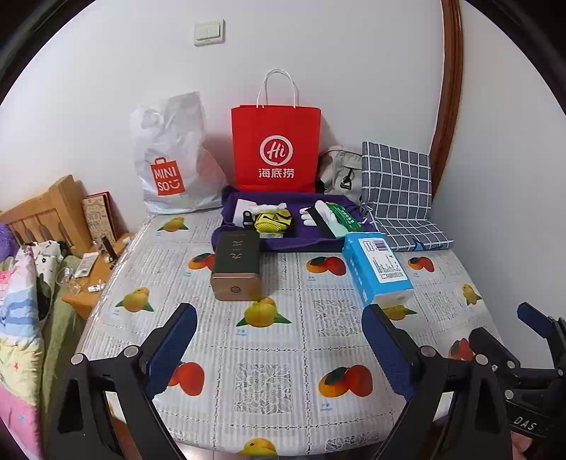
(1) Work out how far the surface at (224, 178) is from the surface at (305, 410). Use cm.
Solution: About 58.2 cm.
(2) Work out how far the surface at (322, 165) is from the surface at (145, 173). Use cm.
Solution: About 51.3 cm.
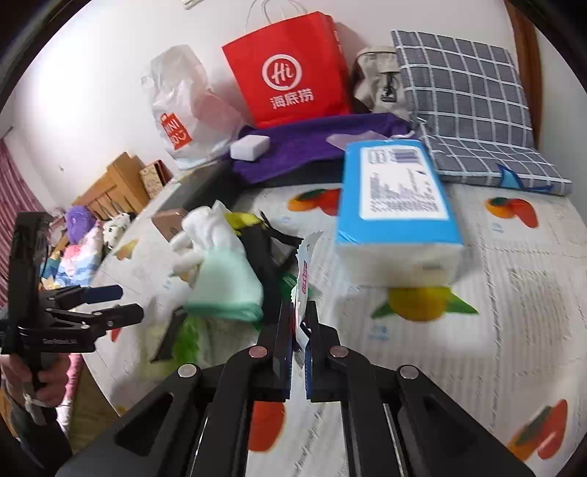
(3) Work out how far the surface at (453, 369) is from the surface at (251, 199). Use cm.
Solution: About 32.1 cm.
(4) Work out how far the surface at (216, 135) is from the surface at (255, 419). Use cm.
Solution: About 54.2 cm.
